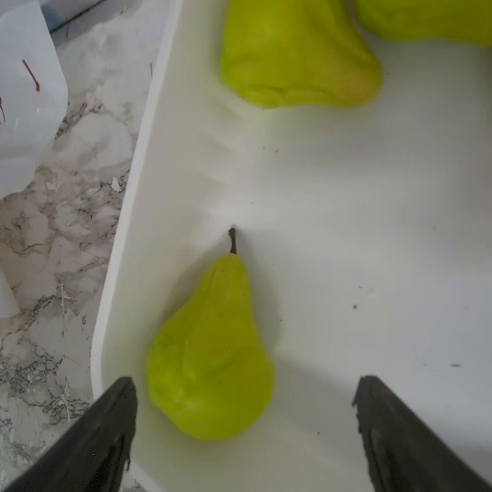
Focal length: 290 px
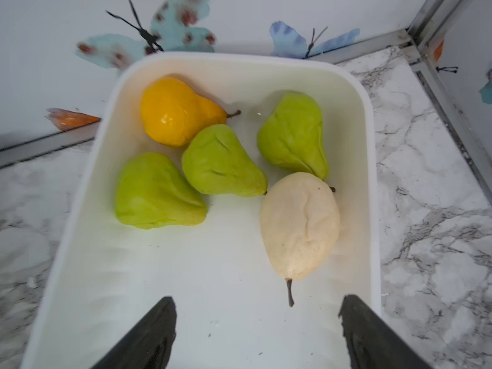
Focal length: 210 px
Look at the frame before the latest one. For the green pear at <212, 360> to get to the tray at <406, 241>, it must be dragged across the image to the right.
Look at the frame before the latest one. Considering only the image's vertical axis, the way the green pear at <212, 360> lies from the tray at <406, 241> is down.
